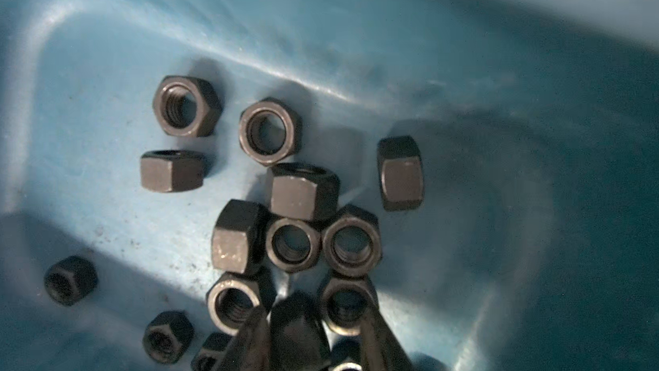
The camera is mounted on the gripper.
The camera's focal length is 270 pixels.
The distance from the fingertips to the black nut near (168, 335) is 6.6 cm.
The vertical component of the neighbour nut near (186, 103)'s offset from the gripper axis, in the wrist image, is 6.4 cm up.
In the photo, the neighbour nut near (186, 103) is found to the left of the gripper.
